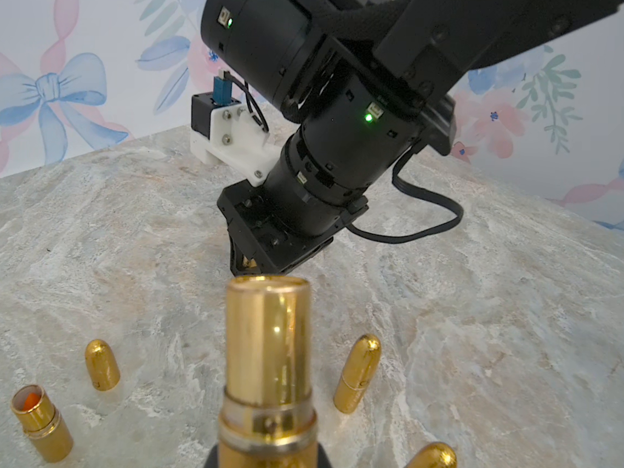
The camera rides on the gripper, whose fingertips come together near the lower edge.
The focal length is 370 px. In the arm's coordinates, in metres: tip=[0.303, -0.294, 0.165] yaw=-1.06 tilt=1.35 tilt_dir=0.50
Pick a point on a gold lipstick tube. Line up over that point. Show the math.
Gold lipstick tube: pixel (269, 432)
Going straight down, the gripper lands at: (267, 455)
Gap right in the image ≈ -0.002 m
Gap up in the image ≈ -0.012 m (measured in the arm's xy plane; from this camera angle, the point appears above the landing spot)
Image right, in the arm's axes = (cos(yaw), sin(yaw)) = (cos(-1.06), sin(-1.06)) = (0.489, -0.872)
Image up, in the arm's axes = (-sin(yaw), cos(yaw)) = (0.872, 0.489)
Move = gap right × image right + gap up × image up = -0.002 × (0.489, -0.872) + (-0.012) × (0.872, 0.489) = (-0.011, -0.004) m
Goal = tip + move = (0.303, -0.294) + (-0.011, -0.004) = (0.292, -0.298) m
Length of the move = √((-0.011)² + (-0.004)²) = 0.012 m
Lined up to begin with (within 0.02 m)? 0.012 < 0.02, so yes
